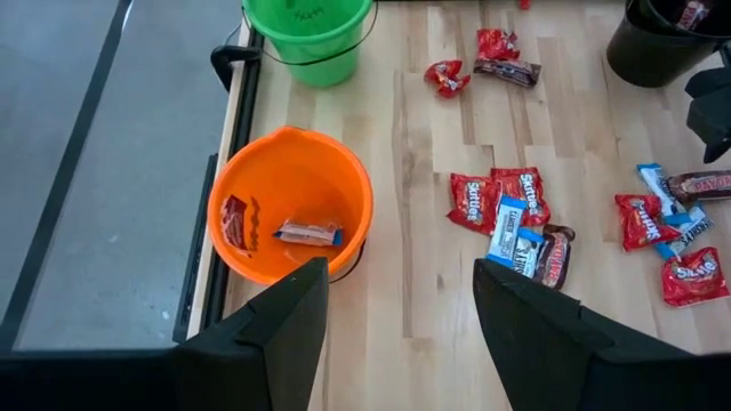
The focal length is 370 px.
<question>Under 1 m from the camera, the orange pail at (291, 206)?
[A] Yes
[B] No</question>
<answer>A</answer>
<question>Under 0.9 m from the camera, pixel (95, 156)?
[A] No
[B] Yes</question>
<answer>A</answer>
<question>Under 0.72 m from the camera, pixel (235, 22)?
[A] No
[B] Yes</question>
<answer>A</answer>
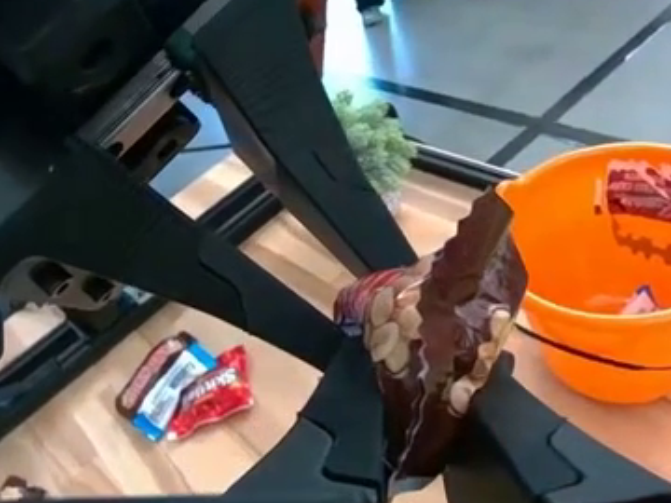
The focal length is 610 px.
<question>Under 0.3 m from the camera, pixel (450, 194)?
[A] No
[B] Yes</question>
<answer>A</answer>
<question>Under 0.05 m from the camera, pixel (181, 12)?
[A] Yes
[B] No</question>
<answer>B</answer>
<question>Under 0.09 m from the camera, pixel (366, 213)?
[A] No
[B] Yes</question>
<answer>A</answer>
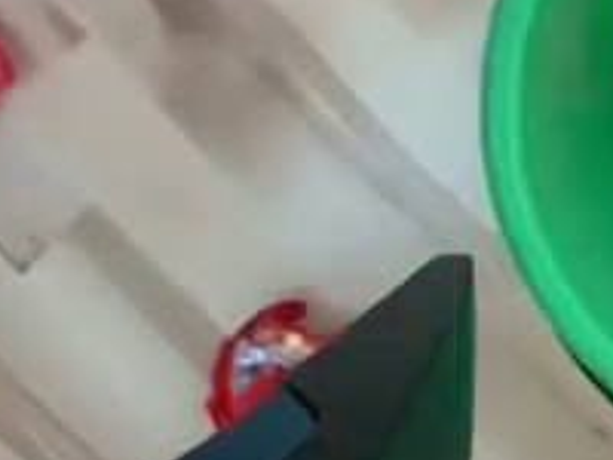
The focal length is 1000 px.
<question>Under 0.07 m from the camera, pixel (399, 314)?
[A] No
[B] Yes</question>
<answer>A</answer>
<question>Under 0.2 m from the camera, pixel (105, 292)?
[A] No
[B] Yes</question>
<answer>A</answer>
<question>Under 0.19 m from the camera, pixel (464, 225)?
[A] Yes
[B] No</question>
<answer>B</answer>
